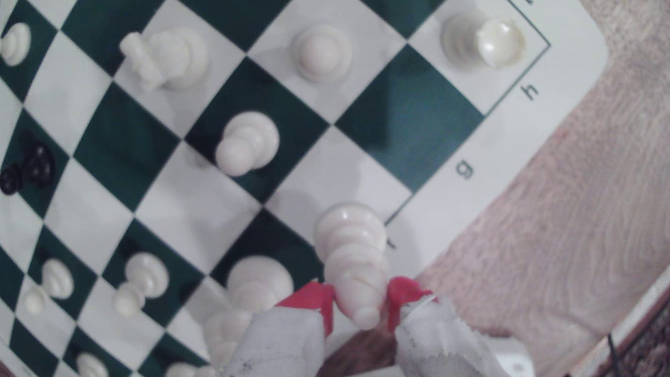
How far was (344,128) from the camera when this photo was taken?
15.4 centimetres

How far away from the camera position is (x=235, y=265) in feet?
0.55

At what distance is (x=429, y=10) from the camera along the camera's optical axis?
0.14 metres

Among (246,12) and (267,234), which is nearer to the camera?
(246,12)

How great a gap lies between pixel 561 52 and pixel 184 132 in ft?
0.45

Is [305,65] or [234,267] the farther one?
[234,267]

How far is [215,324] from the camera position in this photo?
0.562 feet

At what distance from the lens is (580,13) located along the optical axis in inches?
5.40

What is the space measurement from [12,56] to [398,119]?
16.3cm

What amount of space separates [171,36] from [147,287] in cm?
9.5

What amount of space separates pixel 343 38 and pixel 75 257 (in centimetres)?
14.4

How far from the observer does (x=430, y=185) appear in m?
0.16

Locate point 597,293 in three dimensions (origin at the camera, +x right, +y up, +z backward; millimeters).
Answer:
(118, -47, -174)

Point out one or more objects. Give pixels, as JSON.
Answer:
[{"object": "bishop", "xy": [351, 244]}]

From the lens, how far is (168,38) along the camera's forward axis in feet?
0.41

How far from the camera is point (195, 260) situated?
170 millimetres

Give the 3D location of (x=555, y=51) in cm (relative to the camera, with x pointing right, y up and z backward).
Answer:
(7.9, 5.0, -14.2)

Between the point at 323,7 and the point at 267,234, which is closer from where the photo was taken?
the point at 323,7
